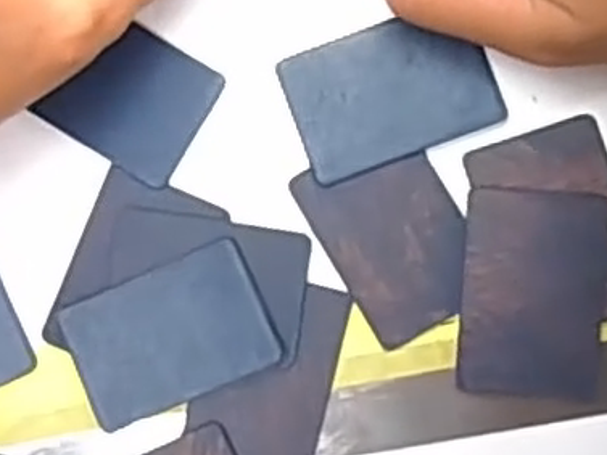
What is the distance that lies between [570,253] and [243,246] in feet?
0.272

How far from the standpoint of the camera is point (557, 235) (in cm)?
27.1

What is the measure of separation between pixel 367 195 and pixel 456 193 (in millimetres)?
23

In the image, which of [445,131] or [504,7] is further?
[445,131]

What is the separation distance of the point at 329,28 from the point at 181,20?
0.129ft

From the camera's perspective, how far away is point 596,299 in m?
0.272

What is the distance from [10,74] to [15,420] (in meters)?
0.108

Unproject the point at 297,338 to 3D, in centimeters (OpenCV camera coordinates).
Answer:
(-0.2, 2.9, 27.6)

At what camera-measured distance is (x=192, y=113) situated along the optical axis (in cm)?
27.7

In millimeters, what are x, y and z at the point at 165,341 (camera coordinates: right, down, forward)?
(-36, 30, 277)

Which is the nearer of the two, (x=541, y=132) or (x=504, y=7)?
(x=504, y=7)

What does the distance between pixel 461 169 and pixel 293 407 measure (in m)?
0.075

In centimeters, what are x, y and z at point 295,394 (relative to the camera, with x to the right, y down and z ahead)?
(-0.2, 4.3, 27.6)

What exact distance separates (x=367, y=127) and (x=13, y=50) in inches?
3.93

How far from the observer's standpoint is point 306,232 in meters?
0.277

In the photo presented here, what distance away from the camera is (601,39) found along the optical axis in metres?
0.241

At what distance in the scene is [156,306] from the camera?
277 millimetres

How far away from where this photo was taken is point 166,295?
0.277 meters

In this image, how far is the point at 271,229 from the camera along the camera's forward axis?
27.6 cm

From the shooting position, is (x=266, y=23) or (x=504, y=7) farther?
(x=266, y=23)

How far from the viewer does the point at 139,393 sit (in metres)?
0.277
